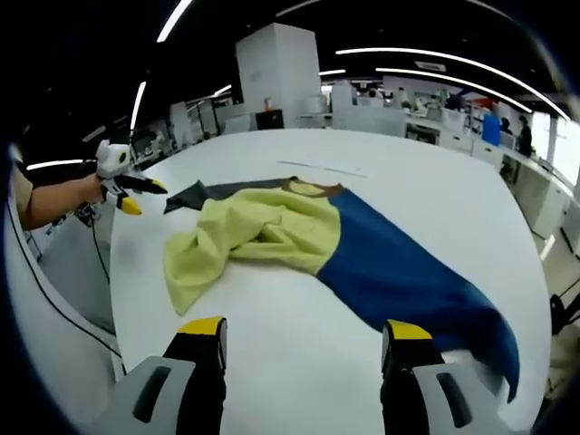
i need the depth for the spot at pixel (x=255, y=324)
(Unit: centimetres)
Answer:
17.2 centimetres from the camera.
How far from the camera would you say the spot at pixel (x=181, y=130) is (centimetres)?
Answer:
Somewhere near 416.8 centimetres.
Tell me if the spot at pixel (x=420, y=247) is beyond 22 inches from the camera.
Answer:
no
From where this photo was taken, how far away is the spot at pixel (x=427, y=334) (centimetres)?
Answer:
Looks like 7.4 centimetres.
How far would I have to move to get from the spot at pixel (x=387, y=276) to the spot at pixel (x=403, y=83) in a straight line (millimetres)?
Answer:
Roughly 6234 millimetres.
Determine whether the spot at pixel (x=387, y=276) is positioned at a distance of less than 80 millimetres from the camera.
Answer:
no
